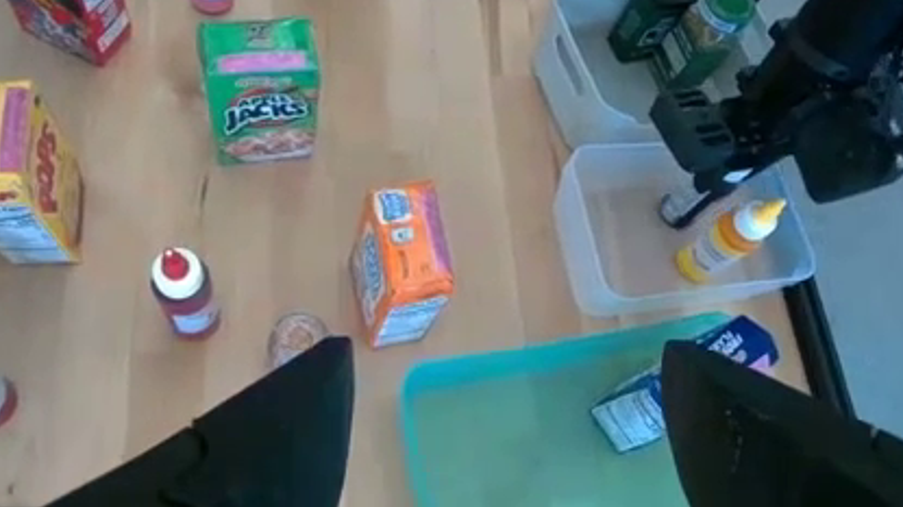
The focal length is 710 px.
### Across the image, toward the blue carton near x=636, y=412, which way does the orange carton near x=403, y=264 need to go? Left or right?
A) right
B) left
A)

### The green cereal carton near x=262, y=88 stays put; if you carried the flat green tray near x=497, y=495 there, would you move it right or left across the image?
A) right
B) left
B)

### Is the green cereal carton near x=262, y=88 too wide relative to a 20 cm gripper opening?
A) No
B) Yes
A)

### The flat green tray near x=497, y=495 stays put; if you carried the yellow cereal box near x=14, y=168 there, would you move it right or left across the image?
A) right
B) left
A)

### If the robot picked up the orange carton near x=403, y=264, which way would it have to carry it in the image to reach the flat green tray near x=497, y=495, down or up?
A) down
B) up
A)

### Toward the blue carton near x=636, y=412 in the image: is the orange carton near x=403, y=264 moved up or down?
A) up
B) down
B)

